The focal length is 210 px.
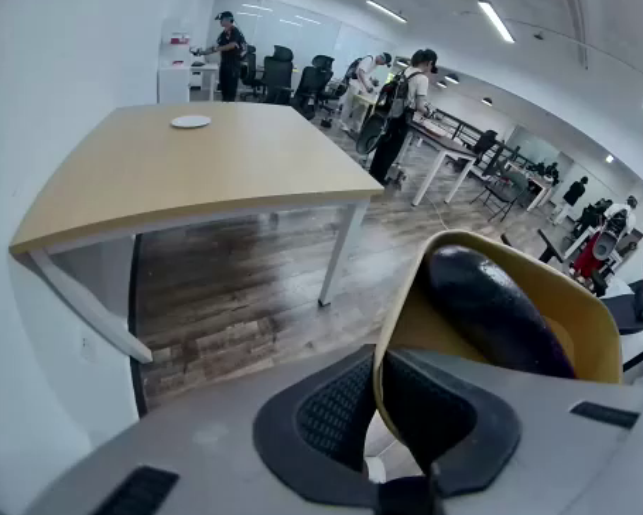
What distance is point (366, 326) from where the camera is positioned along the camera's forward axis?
1.118 metres

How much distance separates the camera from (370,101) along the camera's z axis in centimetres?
265.7

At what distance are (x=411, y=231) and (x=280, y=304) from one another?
51.29 inches

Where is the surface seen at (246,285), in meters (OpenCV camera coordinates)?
(-0.408, 0.150, 1.175)

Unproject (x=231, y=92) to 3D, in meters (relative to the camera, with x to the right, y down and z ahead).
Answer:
(-1.620, -2.628, 2.951)

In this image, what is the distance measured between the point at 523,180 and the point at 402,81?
222.6 centimetres

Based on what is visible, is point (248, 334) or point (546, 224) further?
point (546, 224)

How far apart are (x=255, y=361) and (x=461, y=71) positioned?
6429 mm

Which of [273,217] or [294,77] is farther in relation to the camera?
[294,77]

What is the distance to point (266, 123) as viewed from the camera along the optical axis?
2.757 feet

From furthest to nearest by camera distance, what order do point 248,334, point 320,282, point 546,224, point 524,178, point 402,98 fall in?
point 546,224 > point 524,178 > point 402,98 > point 320,282 > point 248,334

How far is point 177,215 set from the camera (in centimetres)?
41.7

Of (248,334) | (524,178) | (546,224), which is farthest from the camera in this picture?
(546,224)

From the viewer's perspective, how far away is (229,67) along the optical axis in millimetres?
2593

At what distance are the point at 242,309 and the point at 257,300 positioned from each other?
8.9 centimetres

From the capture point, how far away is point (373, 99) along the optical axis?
282.2 cm

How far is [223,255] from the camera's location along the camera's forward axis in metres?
1.278

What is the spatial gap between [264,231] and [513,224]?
3.605m

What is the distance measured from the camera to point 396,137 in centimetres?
184.3

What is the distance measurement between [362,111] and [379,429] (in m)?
4.085

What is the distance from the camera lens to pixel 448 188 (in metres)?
2.748

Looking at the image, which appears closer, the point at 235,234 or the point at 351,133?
the point at 235,234

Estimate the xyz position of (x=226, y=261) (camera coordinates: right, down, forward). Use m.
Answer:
(-0.555, 0.024, 1.255)
